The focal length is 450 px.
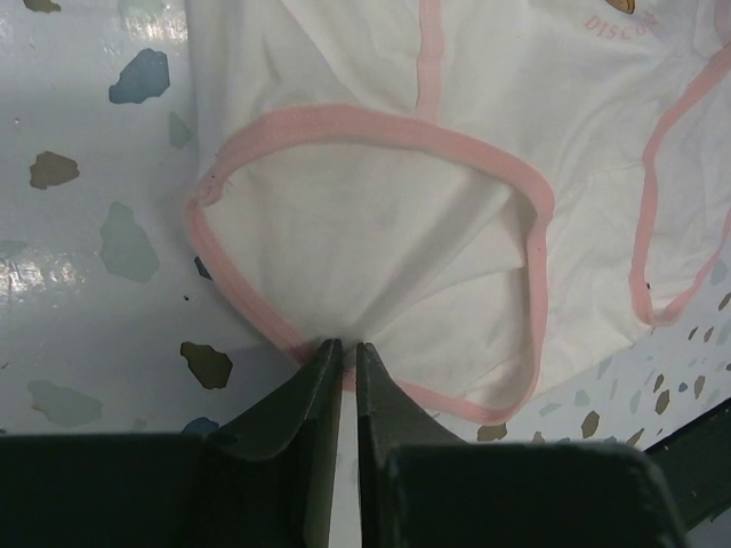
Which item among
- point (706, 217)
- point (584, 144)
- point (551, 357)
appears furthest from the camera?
point (706, 217)

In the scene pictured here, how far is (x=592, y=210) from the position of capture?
0.187 m

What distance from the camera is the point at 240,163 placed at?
0.383 ft

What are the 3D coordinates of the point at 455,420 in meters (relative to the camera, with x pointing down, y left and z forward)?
(0.062, -0.036, 0.192)

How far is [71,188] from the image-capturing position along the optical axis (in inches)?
4.08

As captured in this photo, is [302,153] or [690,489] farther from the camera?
[690,489]

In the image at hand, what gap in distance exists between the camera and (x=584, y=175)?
7.05 inches

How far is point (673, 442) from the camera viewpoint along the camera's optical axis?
0.305m

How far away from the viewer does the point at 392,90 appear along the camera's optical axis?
5.08 inches

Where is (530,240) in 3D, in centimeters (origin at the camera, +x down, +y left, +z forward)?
(-1.4, -6.0, 17.1)

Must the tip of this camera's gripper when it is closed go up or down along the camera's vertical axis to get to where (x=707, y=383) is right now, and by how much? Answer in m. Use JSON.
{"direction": "down", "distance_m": 0.048}

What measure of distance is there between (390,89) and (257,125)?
40 mm

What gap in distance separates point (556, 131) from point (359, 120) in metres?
0.082

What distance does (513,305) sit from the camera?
0.593ft

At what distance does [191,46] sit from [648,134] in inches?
7.14

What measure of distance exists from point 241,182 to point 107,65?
3.9cm

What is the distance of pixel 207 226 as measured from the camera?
12.0 centimetres

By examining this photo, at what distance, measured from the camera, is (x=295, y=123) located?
0.118 metres

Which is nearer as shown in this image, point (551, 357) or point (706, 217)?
point (551, 357)

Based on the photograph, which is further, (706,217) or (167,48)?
(706,217)

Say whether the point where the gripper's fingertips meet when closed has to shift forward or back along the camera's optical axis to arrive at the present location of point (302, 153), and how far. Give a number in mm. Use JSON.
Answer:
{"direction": "back", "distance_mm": 23}

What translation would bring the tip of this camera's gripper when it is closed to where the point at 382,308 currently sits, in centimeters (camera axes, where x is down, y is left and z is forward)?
(-1.4, -1.1, 0.3)

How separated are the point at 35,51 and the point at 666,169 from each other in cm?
23.2

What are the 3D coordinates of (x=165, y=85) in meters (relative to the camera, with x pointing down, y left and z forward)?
(-0.046, 0.050, 0.106)

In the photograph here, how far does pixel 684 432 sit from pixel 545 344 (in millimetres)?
199

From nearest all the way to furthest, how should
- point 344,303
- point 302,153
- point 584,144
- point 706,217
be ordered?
point 302,153 < point 344,303 < point 584,144 < point 706,217

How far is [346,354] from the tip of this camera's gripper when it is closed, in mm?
4
